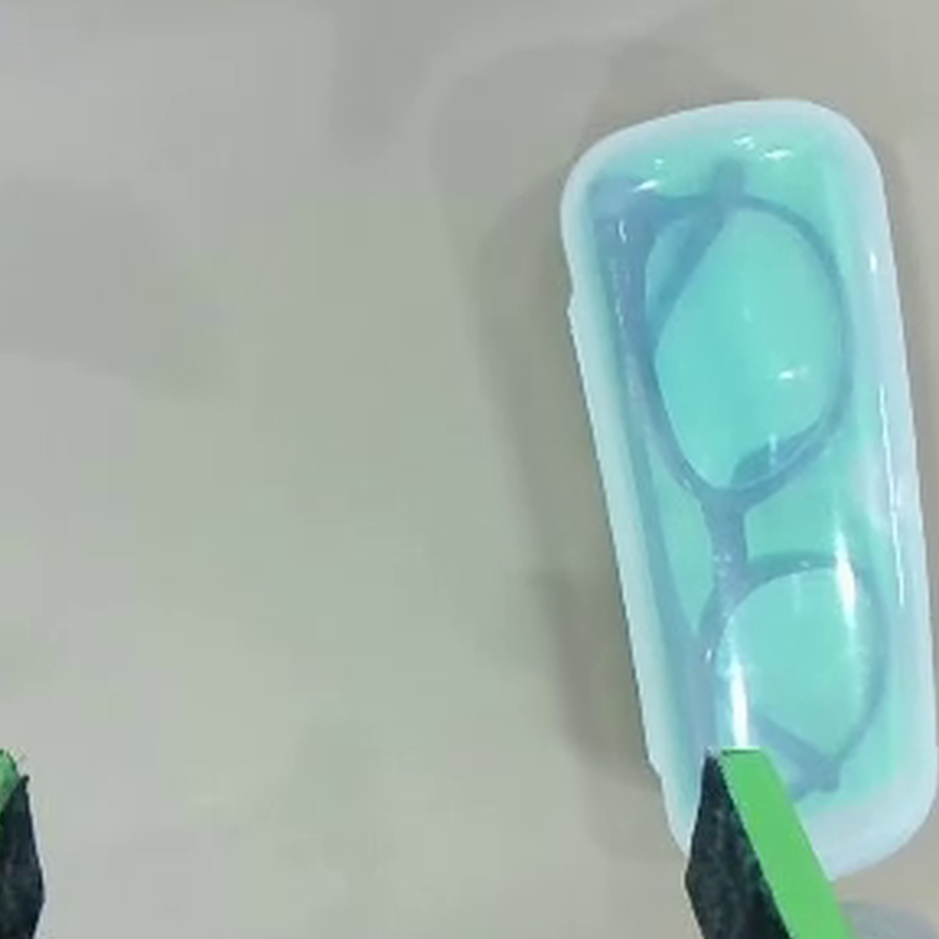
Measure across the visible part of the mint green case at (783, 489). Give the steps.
True size ~ 6.7 cm
Edges: (608, 514), (918, 471)
Size in the image = sqrt((918 - 608)**2 + (514 - 471)**2) = 313 px
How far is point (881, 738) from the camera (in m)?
0.24
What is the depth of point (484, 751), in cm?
27.0
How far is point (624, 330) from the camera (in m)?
0.22
